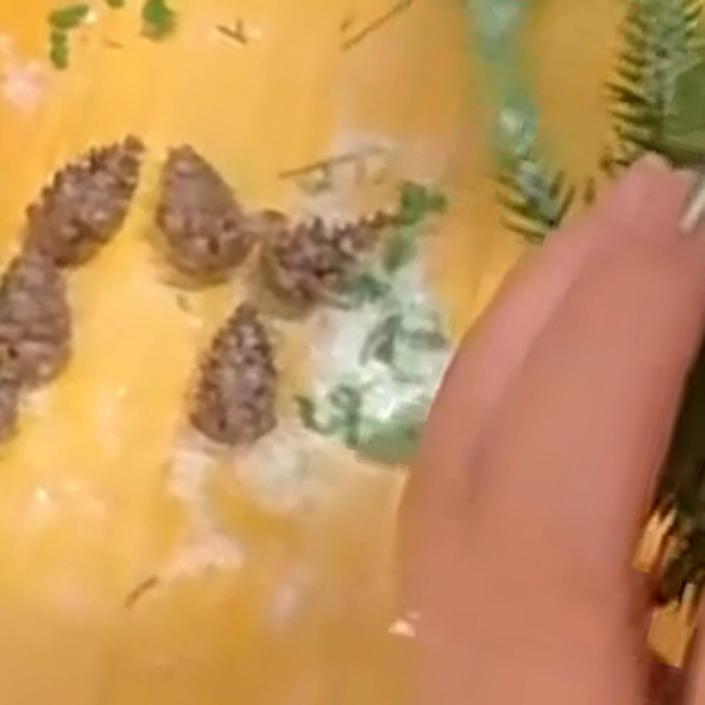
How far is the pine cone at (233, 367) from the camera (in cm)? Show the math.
Endpoints: (241, 303), (232, 449)
Real size ≈ 3.9 cm
Size in pixels = √((241 − 232)² + (449 − 303)²) = 146 px
Focal length ≈ 1560 px
Depth = focal length × real size ÷ size in pixels = 1560 × 3.9 ÷ 146 = 41.7 cm
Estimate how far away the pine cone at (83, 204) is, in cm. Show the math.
Endpoints: (131, 137), (48, 259)
Real size ≈ 4.0 cm
Size in pixels = √((131 − 48)² + (259 − 137)²) = 148 px
Depth = focal length × real size ÷ size in pixels = 1560 × 4.0 ÷ 148 = 42.2 cm
